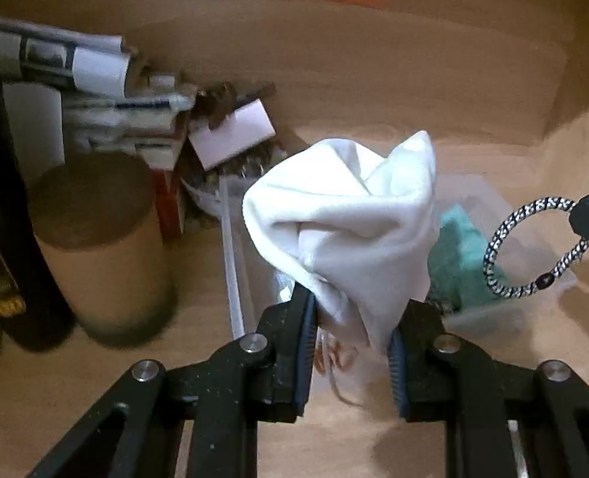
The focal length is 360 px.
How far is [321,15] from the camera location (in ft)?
0.997

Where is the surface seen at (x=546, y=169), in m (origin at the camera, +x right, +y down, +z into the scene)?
(0.388, -0.098, 0.453)

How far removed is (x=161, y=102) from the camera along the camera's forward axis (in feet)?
0.788

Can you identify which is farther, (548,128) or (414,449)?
(548,128)

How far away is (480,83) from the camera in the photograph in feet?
1.248

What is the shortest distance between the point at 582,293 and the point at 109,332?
45.1 centimetres

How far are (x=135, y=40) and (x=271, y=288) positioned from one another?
0.266 meters

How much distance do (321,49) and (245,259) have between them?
0.219 m

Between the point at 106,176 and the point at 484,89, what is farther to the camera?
the point at 484,89

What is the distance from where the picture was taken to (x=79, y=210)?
181mm

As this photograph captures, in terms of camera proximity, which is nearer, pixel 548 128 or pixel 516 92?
pixel 516 92

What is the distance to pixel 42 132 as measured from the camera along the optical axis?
0.196m

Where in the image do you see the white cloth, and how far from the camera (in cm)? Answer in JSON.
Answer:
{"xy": [345, 228], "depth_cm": 8.5}

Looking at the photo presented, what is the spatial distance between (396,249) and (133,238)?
0.159 metres

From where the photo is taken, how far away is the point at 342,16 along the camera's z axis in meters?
0.307

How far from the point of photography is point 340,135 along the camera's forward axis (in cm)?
40.2

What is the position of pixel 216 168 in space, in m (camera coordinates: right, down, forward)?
(-0.071, -0.062, 0.317)

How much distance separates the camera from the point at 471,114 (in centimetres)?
41.1
